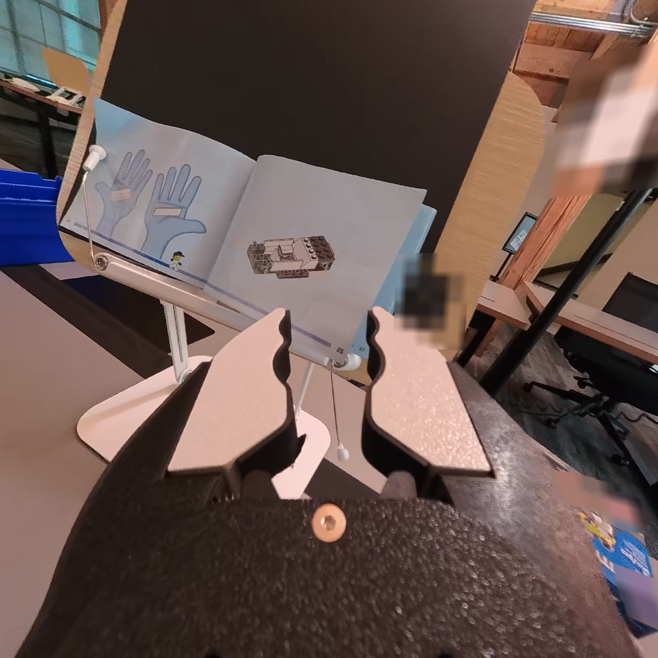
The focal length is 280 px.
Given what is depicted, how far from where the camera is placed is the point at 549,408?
200.1cm

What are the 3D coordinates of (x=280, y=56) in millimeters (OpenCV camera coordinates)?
(-36, -200, 203)

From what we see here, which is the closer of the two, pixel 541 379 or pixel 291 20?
pixel 291 20

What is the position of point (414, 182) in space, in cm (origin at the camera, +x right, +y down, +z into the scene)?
(5.6, -9.6, 18.2)

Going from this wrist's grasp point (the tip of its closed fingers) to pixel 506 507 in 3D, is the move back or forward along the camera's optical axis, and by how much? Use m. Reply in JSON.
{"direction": "back", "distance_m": 0.089}

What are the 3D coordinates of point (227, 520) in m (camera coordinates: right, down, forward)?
(-0.018, 0.034, 0.050)

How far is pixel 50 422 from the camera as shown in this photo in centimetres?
26.4

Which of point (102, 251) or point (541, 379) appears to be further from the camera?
point (541, 379)

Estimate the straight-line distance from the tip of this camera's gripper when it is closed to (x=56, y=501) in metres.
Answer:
0.267

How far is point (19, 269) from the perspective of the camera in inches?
17.55

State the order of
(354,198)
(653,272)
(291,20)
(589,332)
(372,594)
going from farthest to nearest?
1. (653,272)
2. (589,332)
3. (291,20)
4. (354,198)
5. (372,594)

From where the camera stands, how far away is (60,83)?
222.8 cm

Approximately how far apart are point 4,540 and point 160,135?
0.308 metres

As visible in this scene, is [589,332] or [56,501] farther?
[589,332]

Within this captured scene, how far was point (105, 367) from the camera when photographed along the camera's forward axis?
0.334 meters

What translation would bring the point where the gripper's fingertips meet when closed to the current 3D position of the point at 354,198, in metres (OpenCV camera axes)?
(0.016, -0.071, 0.024)

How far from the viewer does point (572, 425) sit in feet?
6.213

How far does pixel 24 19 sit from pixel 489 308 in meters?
7.670

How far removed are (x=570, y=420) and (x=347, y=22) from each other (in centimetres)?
257.2

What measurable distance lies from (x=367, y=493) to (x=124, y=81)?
428mm

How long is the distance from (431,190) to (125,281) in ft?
0.748

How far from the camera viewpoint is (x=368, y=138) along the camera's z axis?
187 mm

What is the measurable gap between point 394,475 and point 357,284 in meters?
0.119

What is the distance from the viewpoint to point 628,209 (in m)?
0.885

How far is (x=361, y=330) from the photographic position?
0.565 feet

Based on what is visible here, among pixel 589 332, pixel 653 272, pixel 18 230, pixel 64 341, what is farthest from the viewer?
pixel 653 272

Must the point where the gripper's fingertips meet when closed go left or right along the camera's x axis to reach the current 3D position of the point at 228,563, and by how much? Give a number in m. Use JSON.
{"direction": "left", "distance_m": 0.016}
